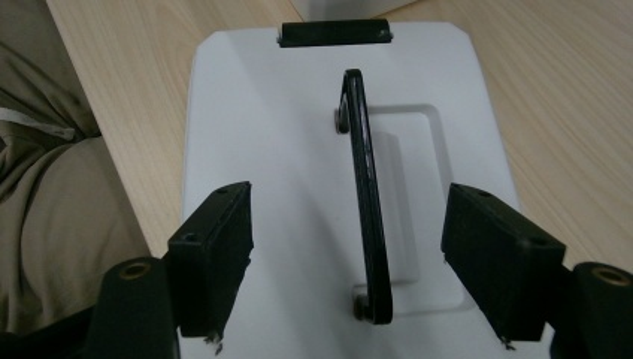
the spot at pixel column 123, row 214 distance from viewpoint: 0.283 m
measured distance the lid at column 262, row 118 to the spot at pixel column 585, row 103: 0.224 m
measured depth of the lid at column 262, row 118: 0.181 m
sensor-to-spot at pixel column 276, row 278 distance: 0.157 m
the spot at pixel column 588, row 63 distance to camera: 0.236 m
the spot at pixel column 223, row 80 depth: 0.188 m
distance from camera to the spot at pixel column 270, row 141: 0.178 m
the spot at pixel column 585, row 103 depth: 0.225 m
